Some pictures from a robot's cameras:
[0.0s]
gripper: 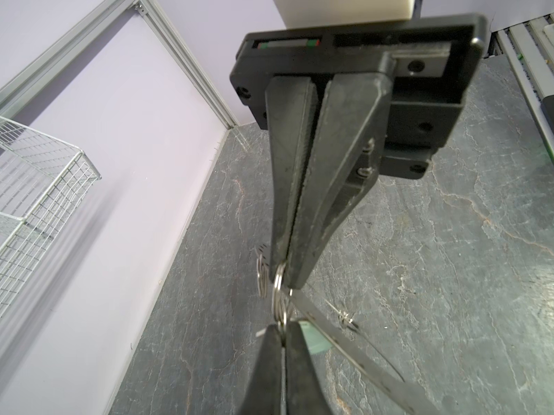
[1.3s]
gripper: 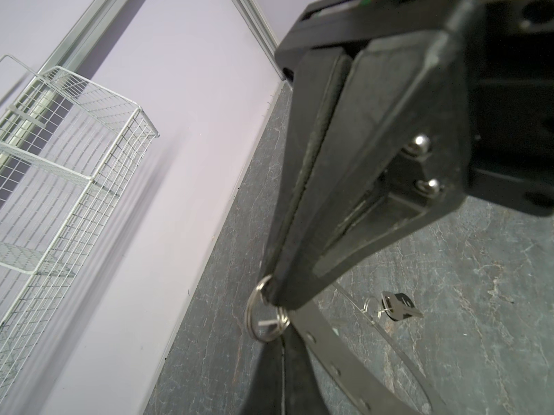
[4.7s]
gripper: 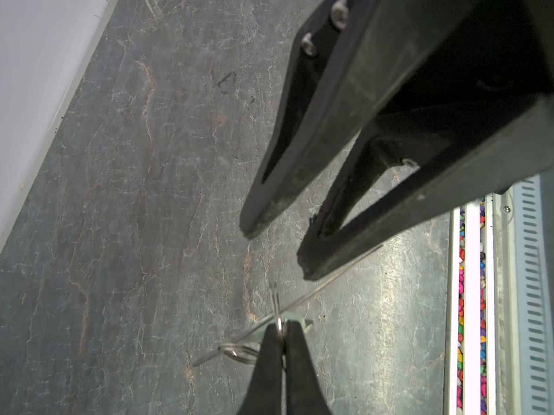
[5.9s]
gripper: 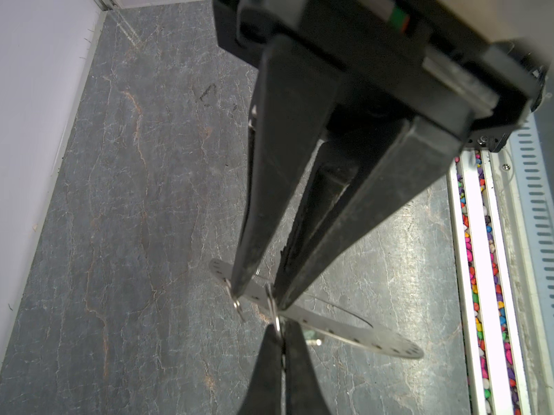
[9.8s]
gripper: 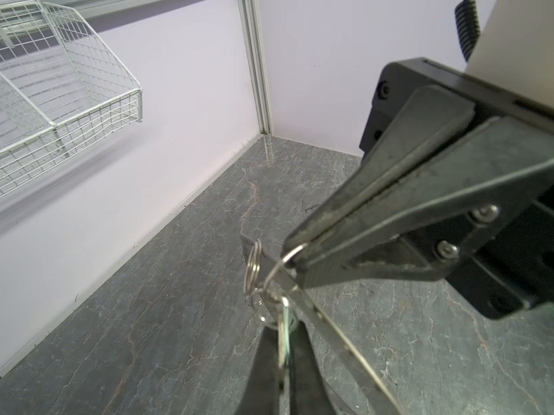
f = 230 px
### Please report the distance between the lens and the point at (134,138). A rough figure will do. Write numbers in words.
Forty-nine centimetres.

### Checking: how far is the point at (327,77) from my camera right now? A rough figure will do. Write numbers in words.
Sixty-three centimetres.

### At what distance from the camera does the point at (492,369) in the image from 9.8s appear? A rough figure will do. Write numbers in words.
Thirty-one centimetres.

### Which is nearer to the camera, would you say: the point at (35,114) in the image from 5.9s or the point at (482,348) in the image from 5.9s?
The point at (482,348) in the image from 5.9s.

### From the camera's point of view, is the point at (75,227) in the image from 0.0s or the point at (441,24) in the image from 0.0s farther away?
The point at (75,227) in the image from 0.0s.

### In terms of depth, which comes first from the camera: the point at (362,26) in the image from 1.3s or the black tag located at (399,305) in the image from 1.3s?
The point at (362,26) in the image from 1.3s.

